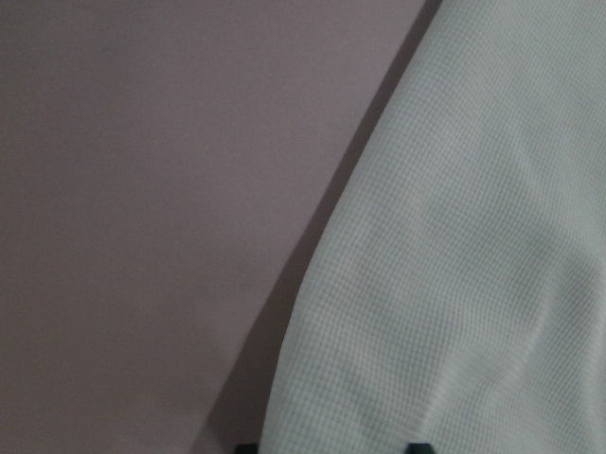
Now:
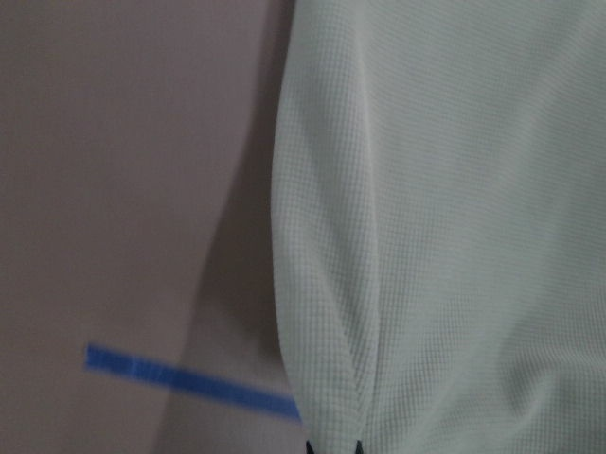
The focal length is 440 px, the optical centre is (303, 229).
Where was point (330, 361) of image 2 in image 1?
out of view
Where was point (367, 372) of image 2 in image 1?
out of view
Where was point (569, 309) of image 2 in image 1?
out of view
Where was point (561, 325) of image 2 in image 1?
out of view
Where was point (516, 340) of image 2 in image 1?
out of view
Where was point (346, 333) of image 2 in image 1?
out of view
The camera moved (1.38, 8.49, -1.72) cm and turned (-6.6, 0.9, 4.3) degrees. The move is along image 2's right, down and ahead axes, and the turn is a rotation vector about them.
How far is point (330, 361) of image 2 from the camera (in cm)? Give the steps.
Match in image 1: out of view, so can't triangulate
Estimated depth ≈ 14.9 cm
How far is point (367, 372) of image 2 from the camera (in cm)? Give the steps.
Match in image 1: out of view, so can't triangulate
Estimated depth ≈ 15.7 cm
